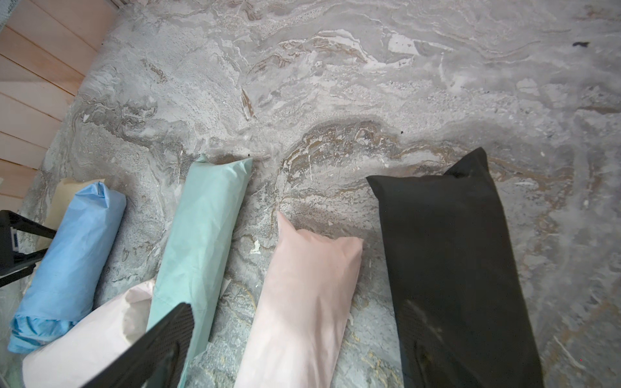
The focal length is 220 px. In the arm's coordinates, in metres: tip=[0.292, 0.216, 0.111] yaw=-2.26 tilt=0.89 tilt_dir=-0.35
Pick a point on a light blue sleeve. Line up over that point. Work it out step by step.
Light blue sleeve: pixel (190, 275)
Spot straight below the gripper: (338, 301)
Gap right in the image ≈ -0.134 m
Gap up in the image ≈ 0.016 m
Image right, in the arm's axes = (cos(yaw), sin(yaw)) = (cos(-2.26), sin(-2.26)) = (-0.636, -0.772)
Image up, in the arm's axes = (-sin(yaw), cos(yaw)) = (0.772, -0.636)
Move = gap right * image right + gap up * image up = -0.134 * (-0.636, -0.772) + 0.016 * (0.772, -0.636) = (0.098, 0.093) m
New position = tip + move = (0.292, 0.216) + (0.098, 0.093) = (0.390, 0.309) m
Length of the move = sqrt(0.098^2 + 0.093^2) = 0.135 m
Lined up before the move (within 0.02 m)? 0.135 >= 0.02, so no
